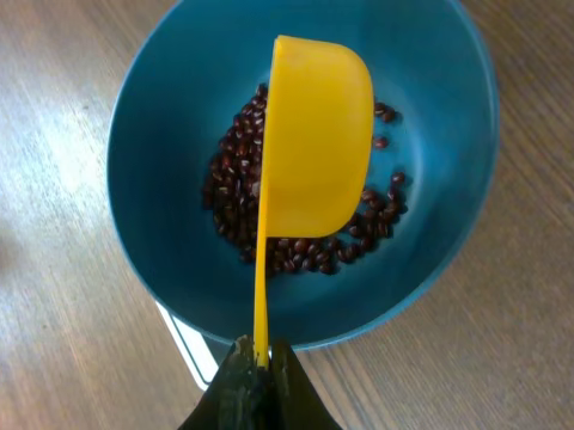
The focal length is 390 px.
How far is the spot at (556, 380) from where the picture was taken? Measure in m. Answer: 0.202
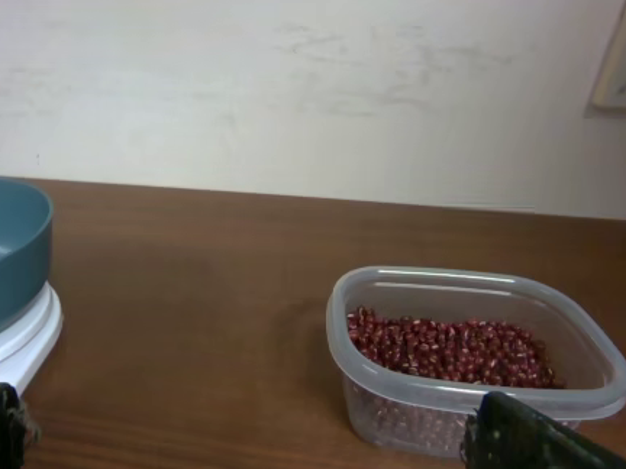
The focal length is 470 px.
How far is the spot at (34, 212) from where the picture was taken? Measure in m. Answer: 0.333
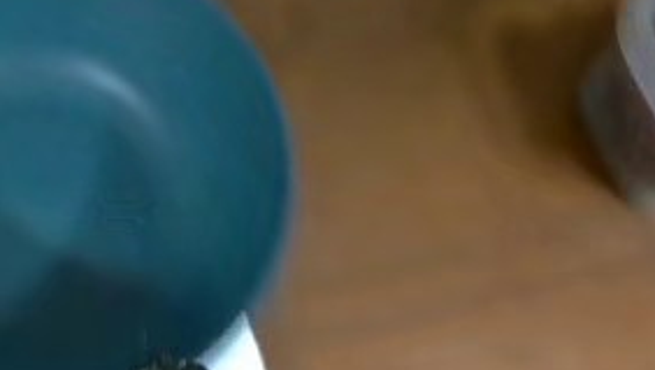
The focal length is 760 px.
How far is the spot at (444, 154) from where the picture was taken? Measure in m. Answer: 0.393
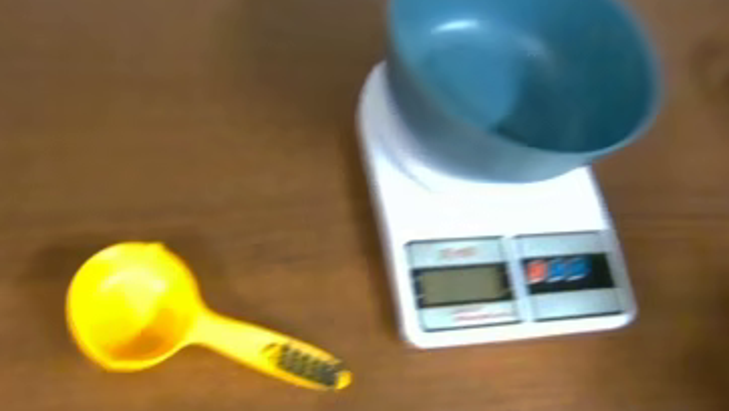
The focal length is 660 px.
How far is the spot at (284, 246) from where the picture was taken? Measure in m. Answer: 0.398
